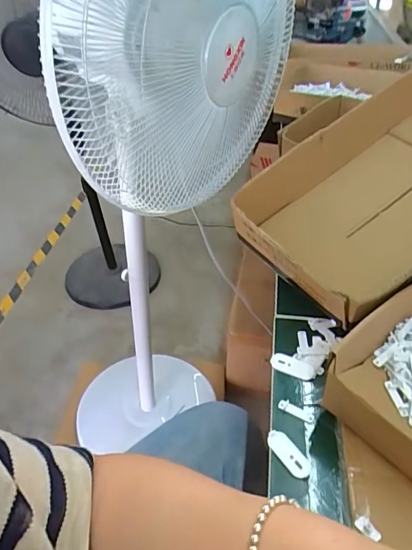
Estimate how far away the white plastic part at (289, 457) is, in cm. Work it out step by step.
Endpoints: (268, 433), (309, 476)
True size ≈ 5.6 cm
Size in pixels = √((309 - 268)² + (476 - 433)²) = 59 px
Focal length ≈ 430 px
Depth = focal length × true size / size in pixels = 430 × 5.6 / 59 = 40.8 cm
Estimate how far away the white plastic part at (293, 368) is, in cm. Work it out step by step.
Endpoints: (270, 358), (315, 374)
True size ≈ 5.3 cm
Size in pixels = √((315 - 270)² + (374 - 358)²) = 48 px
Depth = focal length × true size / size in pixels = 430 × 5.3 / 48 = 47.5 cm
